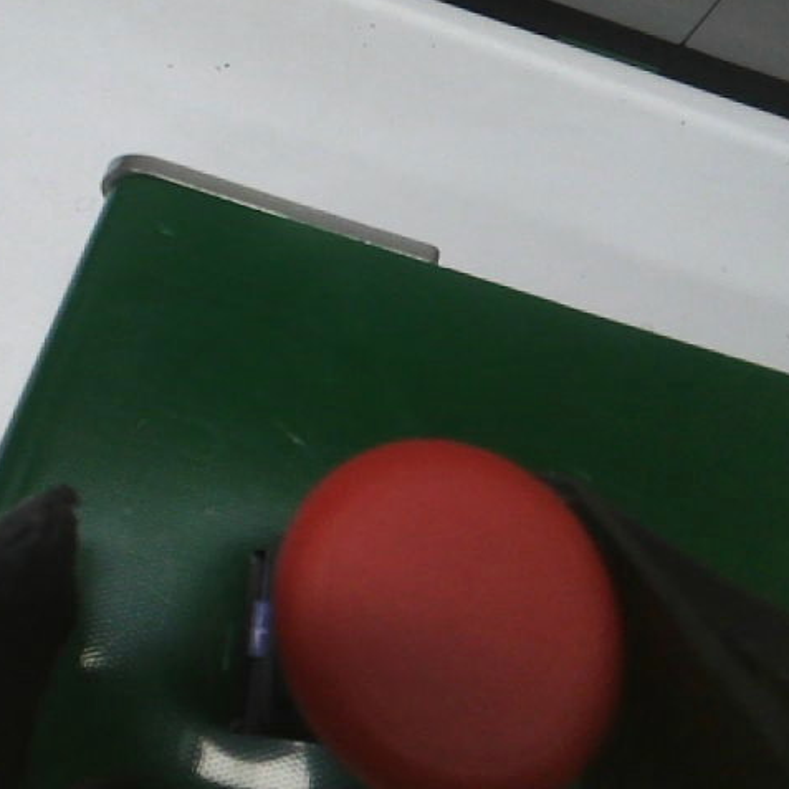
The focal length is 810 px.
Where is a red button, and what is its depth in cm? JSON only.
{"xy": [452, 639], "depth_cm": 9.1}
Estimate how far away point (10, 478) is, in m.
0.158
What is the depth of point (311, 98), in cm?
29.2
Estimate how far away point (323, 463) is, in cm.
16.7
